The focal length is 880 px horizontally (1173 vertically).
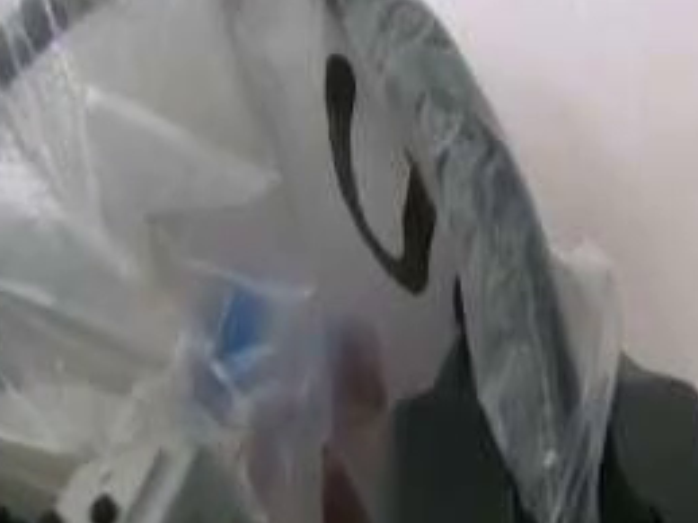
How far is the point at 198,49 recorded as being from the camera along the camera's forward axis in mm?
158

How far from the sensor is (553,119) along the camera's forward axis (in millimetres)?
407

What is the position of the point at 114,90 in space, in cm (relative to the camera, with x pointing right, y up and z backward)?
(-4.5, 2.4, -17.6)

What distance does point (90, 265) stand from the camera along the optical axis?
19.4 centimetres

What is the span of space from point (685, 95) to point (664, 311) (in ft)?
0.253

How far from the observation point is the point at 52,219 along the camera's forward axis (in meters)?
0.194

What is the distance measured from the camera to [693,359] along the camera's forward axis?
0.418 meters

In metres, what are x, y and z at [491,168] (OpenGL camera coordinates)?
(0.017, 0.008, -0.107)

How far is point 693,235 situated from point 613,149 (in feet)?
0.168

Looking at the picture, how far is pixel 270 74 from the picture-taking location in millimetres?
148

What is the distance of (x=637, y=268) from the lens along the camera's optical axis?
414mm

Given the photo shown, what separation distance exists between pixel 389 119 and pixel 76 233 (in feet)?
0.310

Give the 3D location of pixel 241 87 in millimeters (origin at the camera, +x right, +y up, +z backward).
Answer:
(-18, 22, -155)

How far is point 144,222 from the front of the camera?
185 millimetres

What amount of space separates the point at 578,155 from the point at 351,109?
0.961 ft

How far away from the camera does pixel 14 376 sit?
20.7 cm
